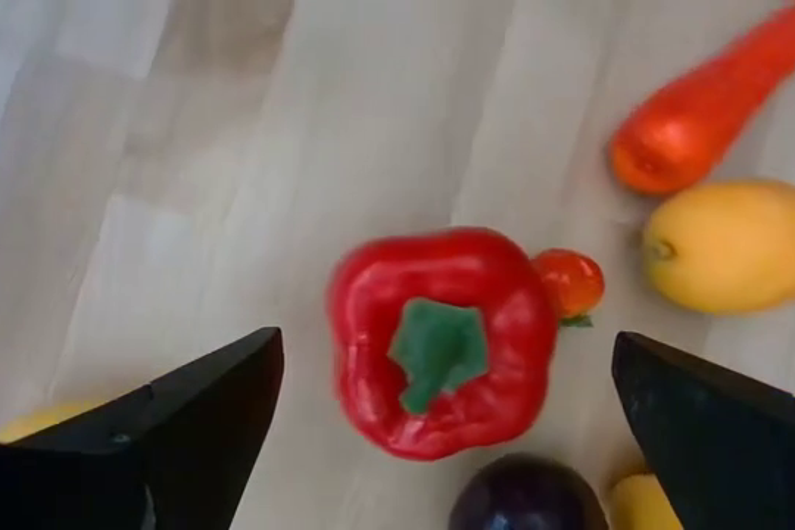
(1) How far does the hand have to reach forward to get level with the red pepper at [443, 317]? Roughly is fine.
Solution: Approximately 3 cm.
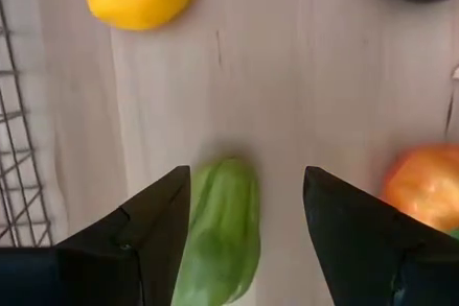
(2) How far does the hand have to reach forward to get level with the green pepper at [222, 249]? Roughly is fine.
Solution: Approximately 7 cm.
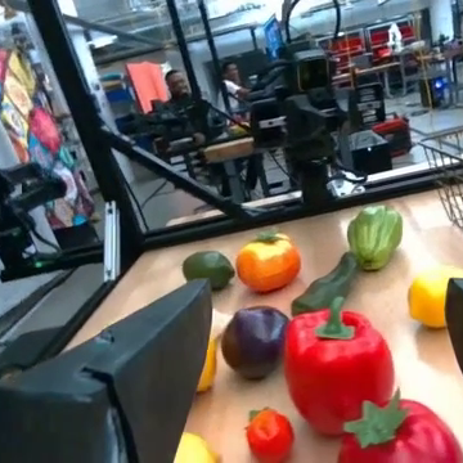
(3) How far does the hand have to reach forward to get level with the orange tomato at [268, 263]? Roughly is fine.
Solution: Approximately 37 cm.
